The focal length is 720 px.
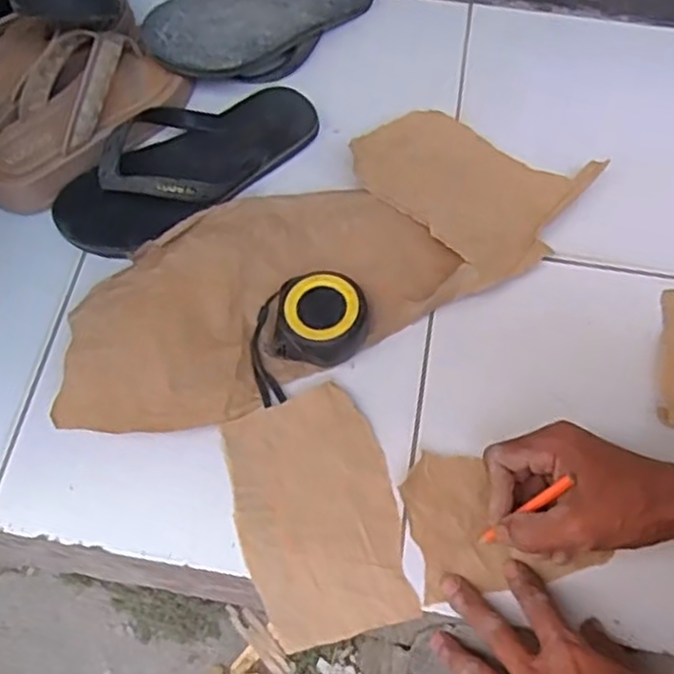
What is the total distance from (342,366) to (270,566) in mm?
161

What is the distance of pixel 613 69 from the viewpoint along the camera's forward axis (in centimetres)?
75.4

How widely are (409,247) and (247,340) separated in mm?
159

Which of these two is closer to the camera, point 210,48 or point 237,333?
point 237,333

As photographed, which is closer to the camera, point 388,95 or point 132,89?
point 132,89

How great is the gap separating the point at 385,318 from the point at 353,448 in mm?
114

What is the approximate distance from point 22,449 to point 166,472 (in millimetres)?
111

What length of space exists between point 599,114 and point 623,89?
3.3 cm

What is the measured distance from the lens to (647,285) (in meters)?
0.612

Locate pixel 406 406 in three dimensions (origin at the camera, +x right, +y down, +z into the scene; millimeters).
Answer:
(55, 55, 561)

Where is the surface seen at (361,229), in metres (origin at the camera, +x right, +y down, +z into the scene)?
(0.021, -0.091, 0.614)

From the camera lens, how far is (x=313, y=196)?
0.627m

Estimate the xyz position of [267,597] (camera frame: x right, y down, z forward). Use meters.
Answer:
(-0.049, 0.182, 0.503)

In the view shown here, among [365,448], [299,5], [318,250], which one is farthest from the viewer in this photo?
[299,5]

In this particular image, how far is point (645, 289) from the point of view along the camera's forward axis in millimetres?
612

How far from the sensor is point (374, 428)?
0.548 metres

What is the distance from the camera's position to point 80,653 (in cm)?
66.0

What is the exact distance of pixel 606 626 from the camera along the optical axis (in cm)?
50.0

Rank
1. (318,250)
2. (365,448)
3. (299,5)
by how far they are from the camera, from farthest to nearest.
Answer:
(299,5)
(318,250)
(365,448)

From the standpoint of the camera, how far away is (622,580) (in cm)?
50.3

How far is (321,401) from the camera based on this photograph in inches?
21.68

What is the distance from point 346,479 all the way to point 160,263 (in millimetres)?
226

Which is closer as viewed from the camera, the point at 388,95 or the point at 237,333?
the point at 237,333
